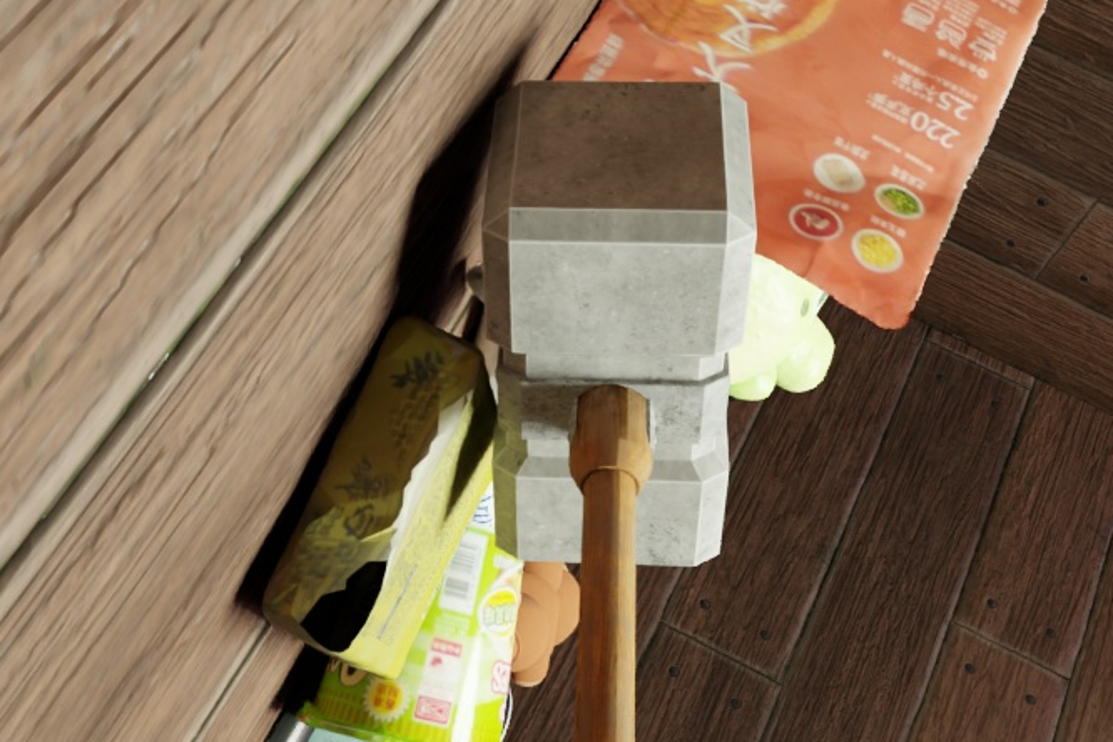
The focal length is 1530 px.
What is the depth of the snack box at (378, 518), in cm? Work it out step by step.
Opposite edges: (467, 343), (322, 652)
Real size: about 13.2 cm
Size in pixels = sqrt((467 - 322)^2 + (652 - 343)^2) = 341 px
Distance from the camera = focal length * real size / size in pixels = 1530 * 13.2 / 341 = 59.2 cm
